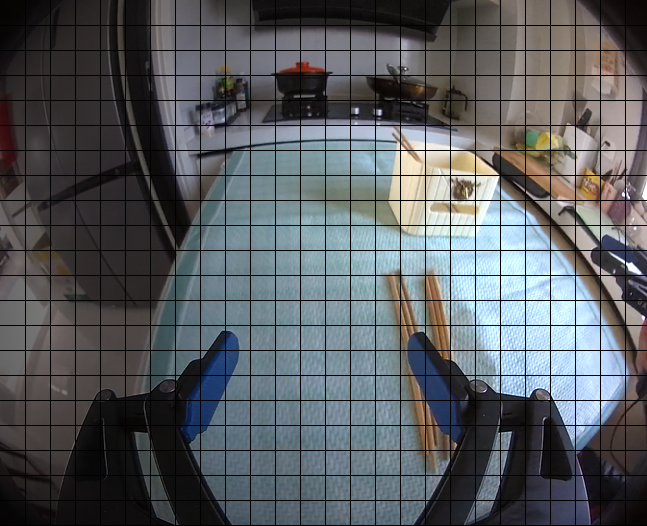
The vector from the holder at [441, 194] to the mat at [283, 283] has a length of 26 cm.
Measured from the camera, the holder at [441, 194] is 33 cm away.
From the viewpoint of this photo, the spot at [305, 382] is 23 cm away.
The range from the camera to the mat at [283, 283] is 32 cm.
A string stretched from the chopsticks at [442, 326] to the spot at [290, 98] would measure 95 cm.
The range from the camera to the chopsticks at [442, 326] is 27 cm.
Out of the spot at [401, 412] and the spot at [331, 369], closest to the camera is the spot at [401, 412].
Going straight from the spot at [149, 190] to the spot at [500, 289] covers 98 cm.
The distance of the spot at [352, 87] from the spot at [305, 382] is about 132 cm.
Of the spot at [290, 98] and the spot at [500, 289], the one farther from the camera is the spot at [290, 98].
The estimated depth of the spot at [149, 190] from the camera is 68 cm.
